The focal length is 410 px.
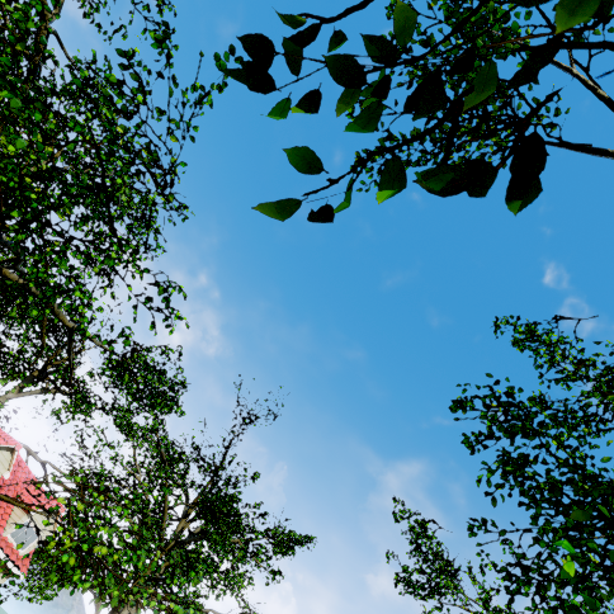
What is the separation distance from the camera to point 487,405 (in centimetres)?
606

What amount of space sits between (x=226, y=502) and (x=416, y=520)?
1555 cm

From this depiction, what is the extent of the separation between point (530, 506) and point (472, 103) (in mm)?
6563

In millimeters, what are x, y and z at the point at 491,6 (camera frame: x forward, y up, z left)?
(8485, 6313, -3901)

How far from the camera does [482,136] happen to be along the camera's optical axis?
2.95 feet

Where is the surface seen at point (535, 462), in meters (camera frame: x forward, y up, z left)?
(6.38, -2.48, -3.67)

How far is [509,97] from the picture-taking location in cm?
1070

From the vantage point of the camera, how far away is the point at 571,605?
6.58ft

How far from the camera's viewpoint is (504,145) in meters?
11.6

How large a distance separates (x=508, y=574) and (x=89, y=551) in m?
6.36

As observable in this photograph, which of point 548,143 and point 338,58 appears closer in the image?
point 338,58

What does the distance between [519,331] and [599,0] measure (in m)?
15.8

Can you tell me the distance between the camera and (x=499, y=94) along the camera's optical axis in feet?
36.6

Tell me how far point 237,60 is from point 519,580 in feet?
26.2

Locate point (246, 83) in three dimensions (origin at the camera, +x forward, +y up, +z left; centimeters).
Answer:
(94, 51, 14)

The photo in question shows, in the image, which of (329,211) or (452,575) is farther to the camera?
(452,575)

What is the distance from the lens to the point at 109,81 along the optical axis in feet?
14.4

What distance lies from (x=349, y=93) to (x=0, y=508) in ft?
97.4

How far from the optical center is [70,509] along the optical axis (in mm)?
5661

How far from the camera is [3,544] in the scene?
71.3 ft

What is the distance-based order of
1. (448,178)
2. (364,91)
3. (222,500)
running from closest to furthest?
(448,178)
(364,91)
(222,500)

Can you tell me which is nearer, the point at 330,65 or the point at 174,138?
the point at 330,65

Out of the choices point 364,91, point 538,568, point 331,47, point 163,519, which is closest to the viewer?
point 331,47
